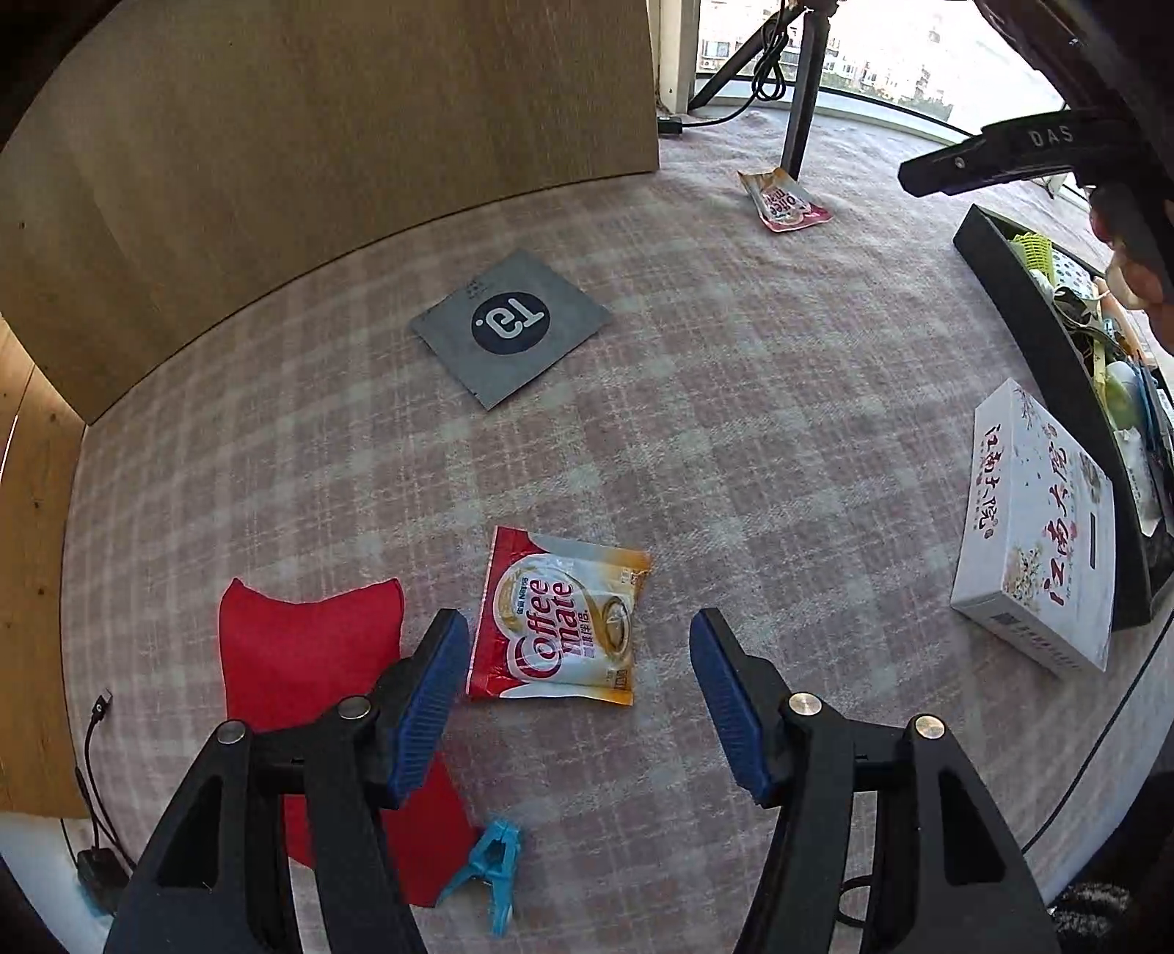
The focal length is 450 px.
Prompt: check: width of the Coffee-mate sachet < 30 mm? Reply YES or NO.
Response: NO

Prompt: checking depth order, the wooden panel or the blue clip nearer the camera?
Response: the blue clip

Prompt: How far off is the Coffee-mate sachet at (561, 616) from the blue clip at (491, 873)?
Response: about 100 mm

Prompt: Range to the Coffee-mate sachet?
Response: about 153 mm

